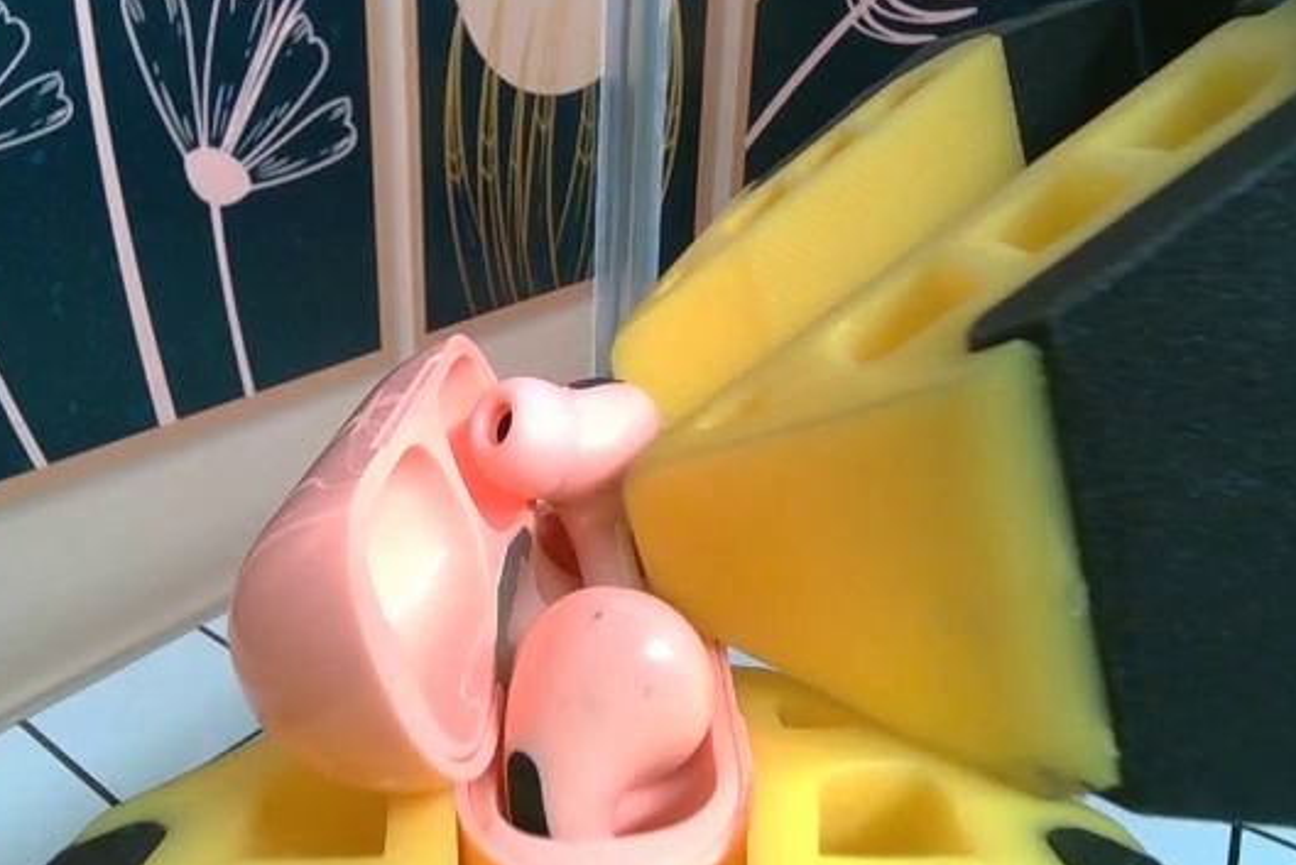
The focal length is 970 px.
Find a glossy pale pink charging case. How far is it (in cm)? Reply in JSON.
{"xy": [363, 611], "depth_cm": 5.9}
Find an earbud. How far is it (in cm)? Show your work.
Location: (608, 704)
Edge pixels: (508, 702), (709, 731)
Span in pixels = sqrt((709 - 508)^2 + (731 - 702)^2) = 203 px
Real span: about 1.5 cm
Distance = focal length * real span / span in pixels = 970 * 1.5 / 203 = 7.2 cm
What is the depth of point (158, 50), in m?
0.497
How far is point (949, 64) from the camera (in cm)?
12.2
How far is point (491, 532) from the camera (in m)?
0.079
